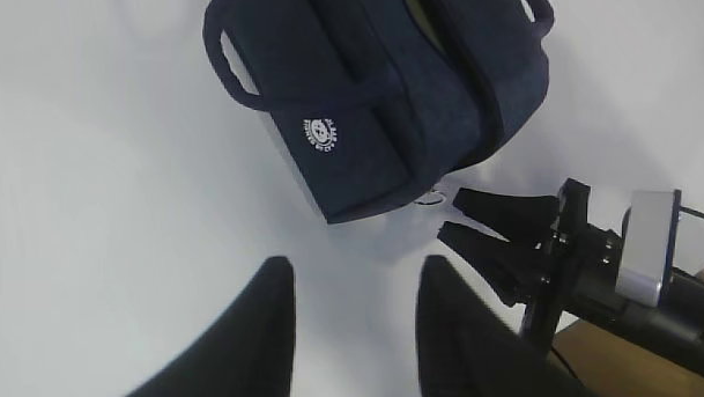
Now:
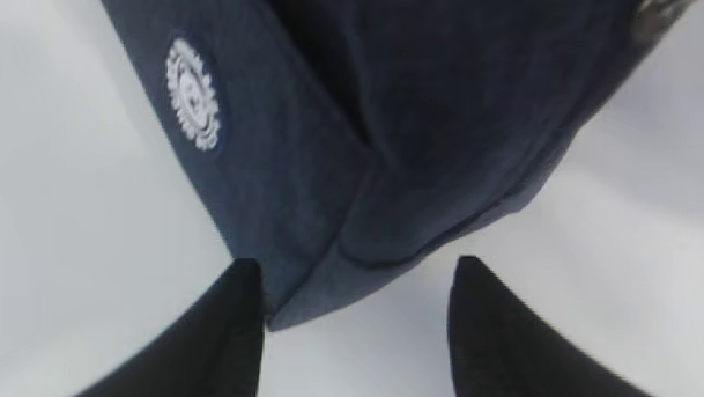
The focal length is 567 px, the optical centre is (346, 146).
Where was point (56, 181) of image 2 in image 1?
[190, 132]
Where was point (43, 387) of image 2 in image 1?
[174, 241]
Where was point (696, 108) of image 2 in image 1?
[521, 172]
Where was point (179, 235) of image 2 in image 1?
[254, 178]
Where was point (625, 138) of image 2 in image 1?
[484, 179]
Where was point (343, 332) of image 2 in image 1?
[329, 245]
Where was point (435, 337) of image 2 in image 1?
[372, 257]
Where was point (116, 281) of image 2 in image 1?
[218, 195]
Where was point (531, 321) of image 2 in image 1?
on the gripper
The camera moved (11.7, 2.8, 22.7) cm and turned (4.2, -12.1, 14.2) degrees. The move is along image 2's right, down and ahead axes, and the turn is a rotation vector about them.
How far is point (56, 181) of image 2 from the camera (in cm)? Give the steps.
Same point in image 1: (190, 132)
Lens distortion: small
Without the rotation = (190, 132) rotated by (-4.2, 12.1, -14.2) degrees = (318, 196)
Parallax in x = 318 - 56 = 262 px
Pixels from centre = 318 - 346 = -28 px
Depth = (focal length * move right - pixels from centre * move ahead) / parallax = (567 * 11.7 - (-28) * 22.7) / 262 = (6633.9 - (-635.6)) / 262 = 7269.5 / 262 = 27.7 cm
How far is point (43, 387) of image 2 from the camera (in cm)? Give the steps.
Same point in image 1: (174, 241)
Lens distortion: small
Without the rotation = (174, 241) rotated by (-4.2, 12.1, -14.2) degrees = (328, 304)
Parallax in x = 328 - 43 = 285 px
Pixels from centre = 328 - 346 = -18 px
Depth = (focal length * move right - pixels from centre * move ahead) / parallax = (567 * 11.7 - (-18) * 22.7) / 285 = (6633.9 - (-408.6)) / 285 = 7042.5 / 285 = 24.7 cm
